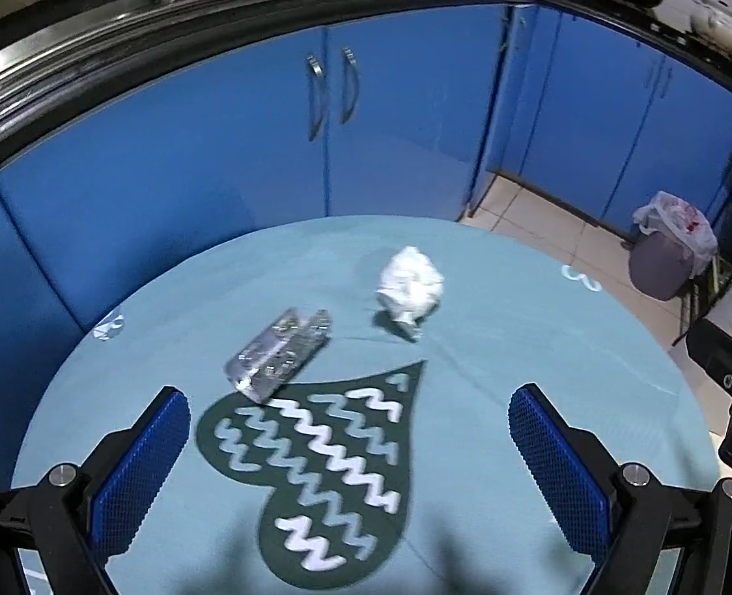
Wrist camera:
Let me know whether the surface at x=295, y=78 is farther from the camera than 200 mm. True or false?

true

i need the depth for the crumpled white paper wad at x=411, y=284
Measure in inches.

The crumpled white paper wad at x=411, y=284 sits about 11.6 in away.

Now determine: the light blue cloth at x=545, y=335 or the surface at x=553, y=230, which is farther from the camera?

My answer is the surface at x=553, y=230.

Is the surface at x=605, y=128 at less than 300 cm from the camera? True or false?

true

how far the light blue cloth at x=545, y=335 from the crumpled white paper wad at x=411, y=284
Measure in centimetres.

Around 11.9 cm.

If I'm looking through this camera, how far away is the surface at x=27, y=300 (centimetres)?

Somewhere near 24.0 cm.

